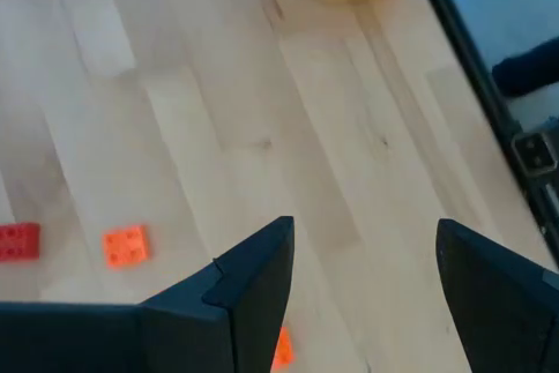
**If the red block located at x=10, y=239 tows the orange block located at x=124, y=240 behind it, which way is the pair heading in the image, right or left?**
left

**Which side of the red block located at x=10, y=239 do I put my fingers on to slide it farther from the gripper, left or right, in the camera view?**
right

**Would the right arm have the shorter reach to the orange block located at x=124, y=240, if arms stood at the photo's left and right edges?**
no

